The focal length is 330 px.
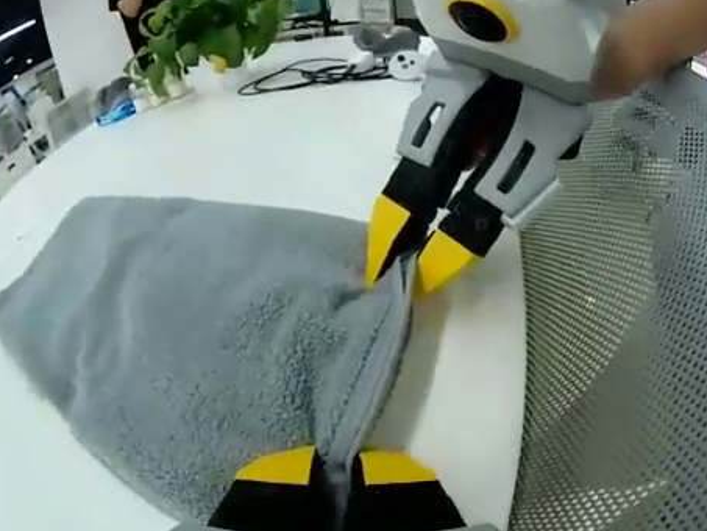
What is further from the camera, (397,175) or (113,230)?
(113,230)

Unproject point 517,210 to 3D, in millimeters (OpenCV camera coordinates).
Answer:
(71, -25, 130)

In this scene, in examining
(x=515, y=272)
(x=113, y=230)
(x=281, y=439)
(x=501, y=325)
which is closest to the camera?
(x=281, y=439)

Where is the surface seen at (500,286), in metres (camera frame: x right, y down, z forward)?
(0.086, 0.011, 0.182)

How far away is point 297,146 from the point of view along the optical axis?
1.104 ft

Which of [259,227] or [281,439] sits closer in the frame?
[281,439]

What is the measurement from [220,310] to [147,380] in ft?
0.17

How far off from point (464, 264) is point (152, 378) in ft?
0.51

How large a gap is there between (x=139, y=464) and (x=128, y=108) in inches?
36.28

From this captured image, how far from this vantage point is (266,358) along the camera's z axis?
5.40 inches

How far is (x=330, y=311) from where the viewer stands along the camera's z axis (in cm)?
15.2

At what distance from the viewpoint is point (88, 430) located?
0.11 metres

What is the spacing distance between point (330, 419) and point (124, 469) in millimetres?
99

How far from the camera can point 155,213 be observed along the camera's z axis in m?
0.23

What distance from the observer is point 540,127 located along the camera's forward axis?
4.76 inches

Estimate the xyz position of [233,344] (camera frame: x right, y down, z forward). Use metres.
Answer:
(-0.056, 0.036, 0.144)

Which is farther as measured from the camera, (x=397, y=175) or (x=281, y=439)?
(x=397, y=175)

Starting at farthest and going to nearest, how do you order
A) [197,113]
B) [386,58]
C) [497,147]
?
[386,58] → [197,113] → [497,147]

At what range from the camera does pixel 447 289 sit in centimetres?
18.2

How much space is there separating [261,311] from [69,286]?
6.75 inches

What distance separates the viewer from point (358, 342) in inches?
5.46

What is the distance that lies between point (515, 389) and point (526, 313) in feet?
0.17

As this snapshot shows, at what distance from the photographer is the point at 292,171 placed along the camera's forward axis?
0.29 metres
